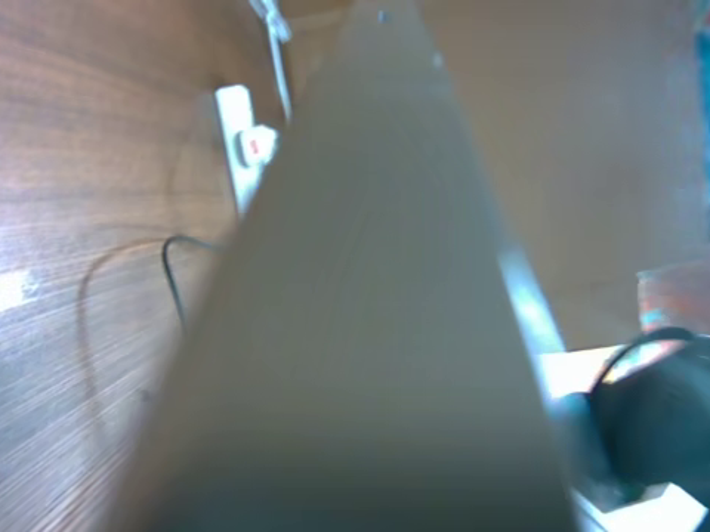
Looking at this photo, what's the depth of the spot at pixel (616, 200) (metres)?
Around 0.911 metres.
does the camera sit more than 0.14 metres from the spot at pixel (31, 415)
Yes
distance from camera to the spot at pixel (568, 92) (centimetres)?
I'd say 88.0 centimetres.
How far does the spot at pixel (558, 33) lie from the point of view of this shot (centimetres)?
Around 87.1 centimetres.
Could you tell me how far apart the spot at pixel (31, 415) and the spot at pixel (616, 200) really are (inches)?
roughly 37.9 inches
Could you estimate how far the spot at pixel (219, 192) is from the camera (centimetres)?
Approximately 56.8 centimetres.
